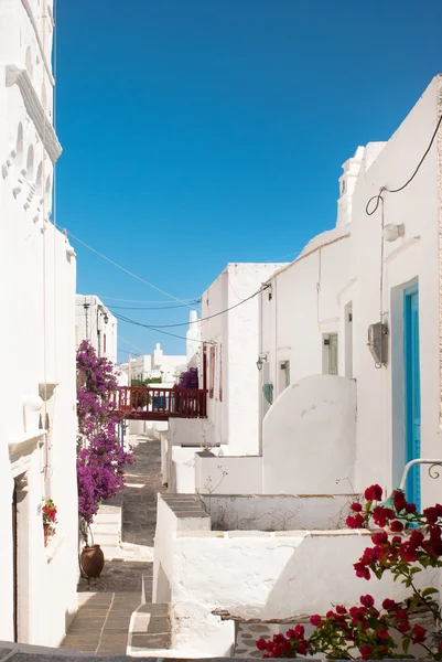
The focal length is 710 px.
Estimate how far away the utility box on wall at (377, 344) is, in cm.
583.2
